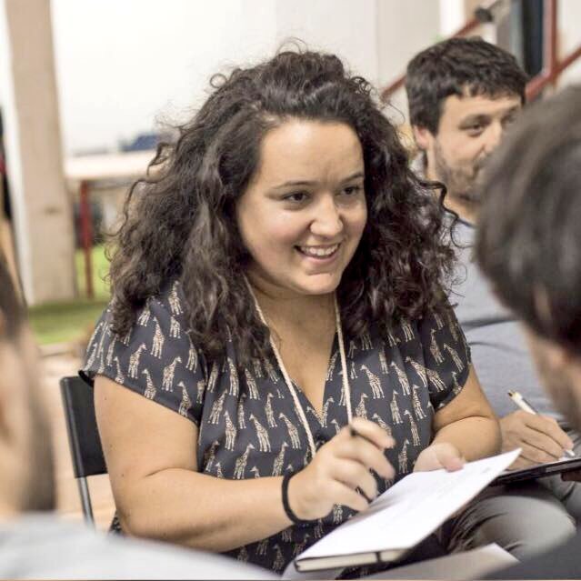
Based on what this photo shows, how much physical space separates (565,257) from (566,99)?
0.54ft

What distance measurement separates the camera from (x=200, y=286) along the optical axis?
1967 millimetres

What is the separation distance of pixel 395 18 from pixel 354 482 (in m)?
7.01

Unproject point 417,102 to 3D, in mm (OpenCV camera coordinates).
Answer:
(371, -548, 3090)

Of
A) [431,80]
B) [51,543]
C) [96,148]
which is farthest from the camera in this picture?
[96,148]

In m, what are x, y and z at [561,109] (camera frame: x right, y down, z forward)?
(0.25, -0.17, 0.97)

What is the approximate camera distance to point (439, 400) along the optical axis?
213 centimetres

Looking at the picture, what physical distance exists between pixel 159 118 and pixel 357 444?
3.08ft

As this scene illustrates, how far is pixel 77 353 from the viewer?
5.43 metres

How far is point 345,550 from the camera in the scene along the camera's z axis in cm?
149

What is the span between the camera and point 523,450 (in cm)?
225

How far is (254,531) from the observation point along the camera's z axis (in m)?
1.77

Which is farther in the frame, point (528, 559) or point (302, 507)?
point (302, 507)

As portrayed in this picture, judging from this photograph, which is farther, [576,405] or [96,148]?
[96,148]

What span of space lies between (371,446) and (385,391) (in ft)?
1.32

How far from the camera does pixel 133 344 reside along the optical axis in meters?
1.93

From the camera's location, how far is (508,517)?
2158 mm

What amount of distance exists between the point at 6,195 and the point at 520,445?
5.33m

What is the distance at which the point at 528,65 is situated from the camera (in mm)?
6695

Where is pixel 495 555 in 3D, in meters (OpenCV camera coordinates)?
(0.31, 0.40, 1.62)

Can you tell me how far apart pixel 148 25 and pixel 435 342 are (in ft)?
20.9

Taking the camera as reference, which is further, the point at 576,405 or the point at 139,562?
the point at 576,405

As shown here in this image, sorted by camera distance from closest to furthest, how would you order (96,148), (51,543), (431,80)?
(51,543) < (431,80) < (96,148)
